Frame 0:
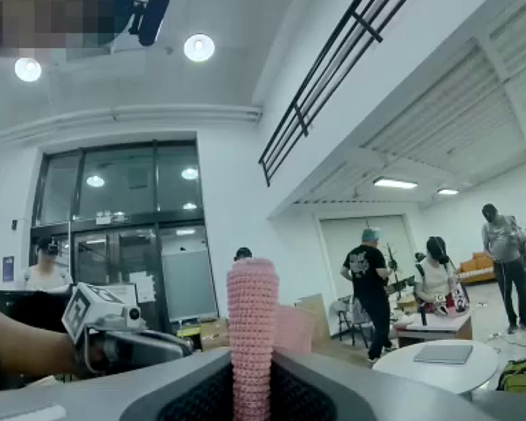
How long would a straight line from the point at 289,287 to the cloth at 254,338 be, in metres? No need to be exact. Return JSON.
{"estimate_m": 4.0}
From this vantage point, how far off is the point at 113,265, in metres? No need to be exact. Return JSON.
{"estimate_m": 3.1}
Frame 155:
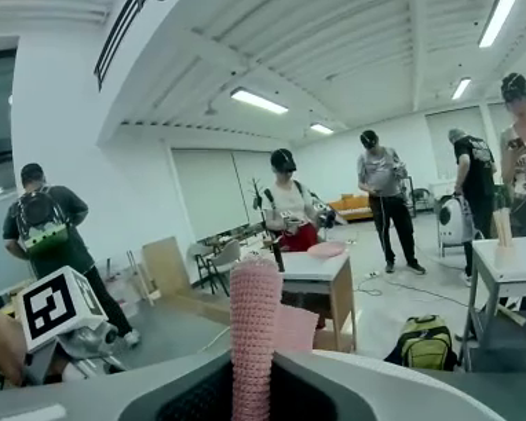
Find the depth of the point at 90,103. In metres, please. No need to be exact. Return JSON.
{"estimate_m": 2.5}
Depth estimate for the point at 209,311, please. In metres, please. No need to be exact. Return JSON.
{"estimate_m": 2.0}
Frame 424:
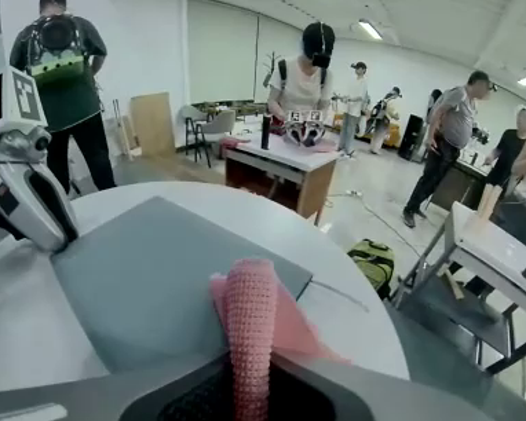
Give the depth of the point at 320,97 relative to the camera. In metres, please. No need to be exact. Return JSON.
{"estimate_m": 1.3}
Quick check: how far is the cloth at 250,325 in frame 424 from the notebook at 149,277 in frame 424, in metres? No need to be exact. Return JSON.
{"estimate_m": 0.1}
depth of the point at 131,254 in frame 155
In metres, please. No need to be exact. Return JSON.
{"estimate_m": 2.3}
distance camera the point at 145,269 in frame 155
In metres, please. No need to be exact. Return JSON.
{"estimate_m": 2.8}
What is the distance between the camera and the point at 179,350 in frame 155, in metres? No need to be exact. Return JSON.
{"estimate_m": 1.3}
